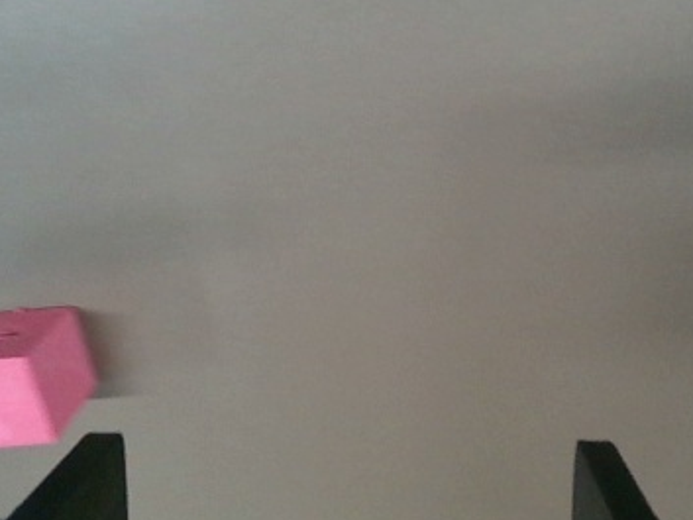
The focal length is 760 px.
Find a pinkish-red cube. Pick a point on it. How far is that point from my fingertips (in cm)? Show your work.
Where the fingertips would meet: pixel (351, 482), depth ~ 16.4 cm
Pinkish-red cube: pixel (10, 383), depth ~ 42.8 cm
Forward = object depth - fingertip depth = 42.8 - 16.4 = 26.4 cm
Right of the fingertips ~ -20.9 cm
Down from the fingertips ~ 4.5 cm
Distance = sqrt(forward**2 + right**2 + down**2) = sqrt(26.4**2 + (-20.9)**2 + 4.5**2) = 34.0 cm
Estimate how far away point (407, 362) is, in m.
0.480
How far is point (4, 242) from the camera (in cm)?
46.2
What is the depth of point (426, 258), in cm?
45.5
